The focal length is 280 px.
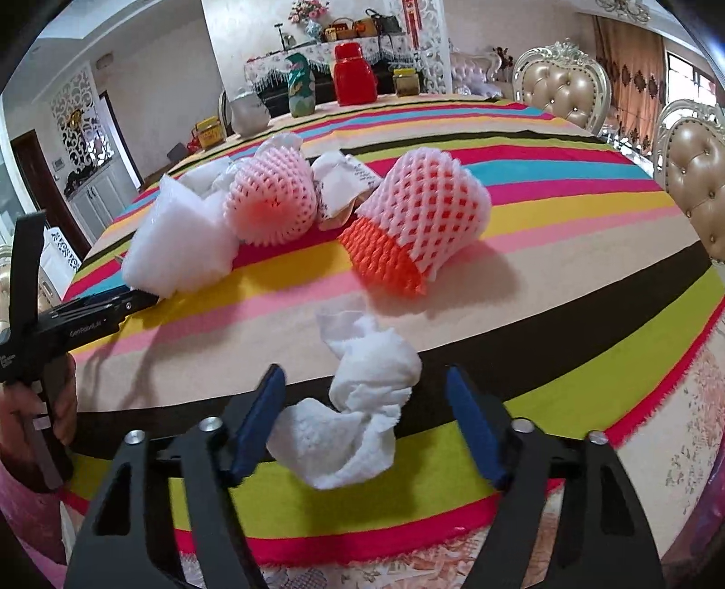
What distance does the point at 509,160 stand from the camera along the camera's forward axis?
0.326m

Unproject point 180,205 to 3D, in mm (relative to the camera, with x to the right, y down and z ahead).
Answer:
(-137, -70, 165)

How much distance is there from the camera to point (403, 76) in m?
0.725

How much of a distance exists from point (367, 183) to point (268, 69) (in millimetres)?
2646

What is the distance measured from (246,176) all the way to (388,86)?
2491mm

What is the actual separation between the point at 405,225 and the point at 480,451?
13.0 cm

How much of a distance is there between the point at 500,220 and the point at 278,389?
229 mm

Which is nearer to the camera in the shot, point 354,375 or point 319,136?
point 354,375

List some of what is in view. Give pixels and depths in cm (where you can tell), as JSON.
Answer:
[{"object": "crumpled white tissue", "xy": [358, 408], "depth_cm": 10.8}, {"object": "pink net", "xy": [272, 204]}, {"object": "orange-and-white net", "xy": [417, 222]}]

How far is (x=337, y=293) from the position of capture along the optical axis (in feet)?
0.649

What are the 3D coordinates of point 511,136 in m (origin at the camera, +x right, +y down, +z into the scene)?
(0.275, -0.309, 0.408)

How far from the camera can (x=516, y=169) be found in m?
0.304

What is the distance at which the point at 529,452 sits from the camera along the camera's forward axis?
0.059m

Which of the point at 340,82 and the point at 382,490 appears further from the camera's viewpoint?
the point at 340,82

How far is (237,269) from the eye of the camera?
0.238 meters

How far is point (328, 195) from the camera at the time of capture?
239 millimetres

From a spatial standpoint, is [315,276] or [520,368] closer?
[520,368]

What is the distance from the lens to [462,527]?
0.088 meters
